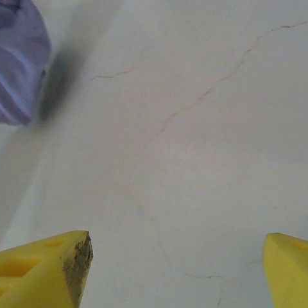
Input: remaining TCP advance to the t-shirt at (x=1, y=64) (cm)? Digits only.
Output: 24.6
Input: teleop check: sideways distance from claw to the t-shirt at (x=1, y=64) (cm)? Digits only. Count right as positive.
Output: -21.2
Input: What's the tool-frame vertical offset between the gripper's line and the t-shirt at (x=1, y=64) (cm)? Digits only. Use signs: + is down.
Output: -3.3
